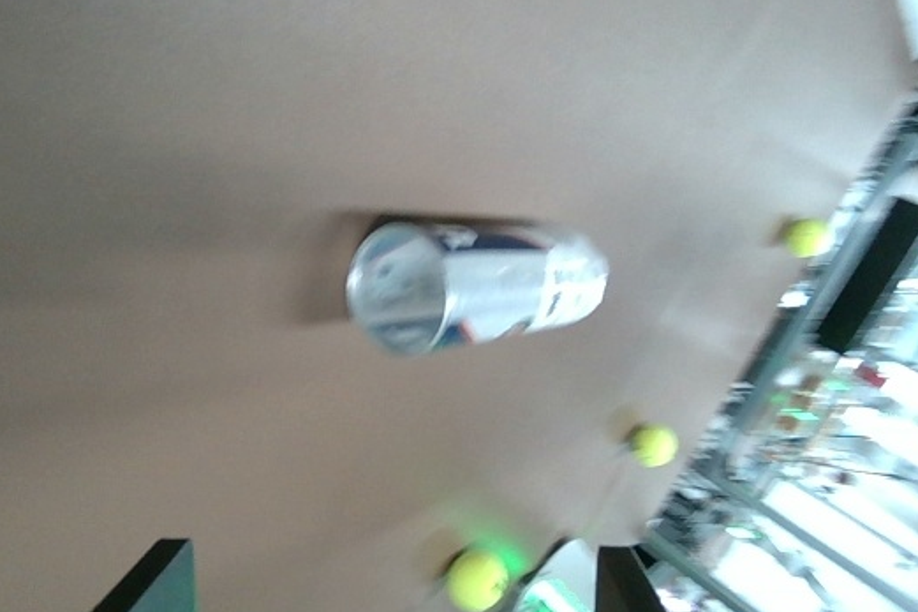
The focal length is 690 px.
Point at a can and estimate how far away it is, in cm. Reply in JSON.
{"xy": [430, 286], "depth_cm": 38.4}
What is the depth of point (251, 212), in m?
0.34
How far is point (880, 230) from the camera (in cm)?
195.1
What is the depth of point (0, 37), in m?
0.23
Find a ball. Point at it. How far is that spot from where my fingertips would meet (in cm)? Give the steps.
Where the fingertips would meet: pixel (396, 583), depth: about 16.4 cm
Ball: pixel (478, 577), depth: about 77.9 cm
Ahead = object depth - fingertip depth = 77.9 - 16.4 = 61.5 cm
Right of the fingertips: about 5.5 cm
Down from the fingertips: about 22.6 cm
Total distance = sqrt(ahead^2 + right^2 + down^2) = sqrt(61.5^2 + 5.5^2 + 22.6^2) = 65.8 cm
